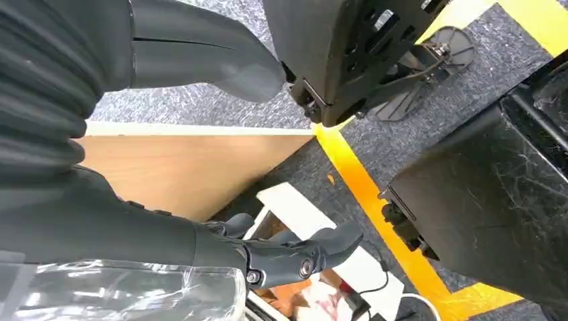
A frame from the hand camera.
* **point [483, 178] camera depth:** 4 in
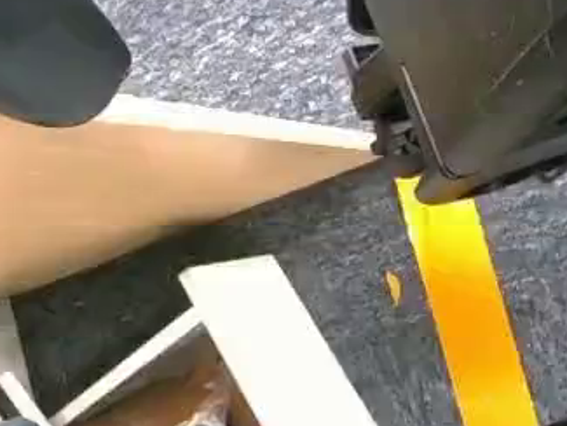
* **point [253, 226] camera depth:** 25 in
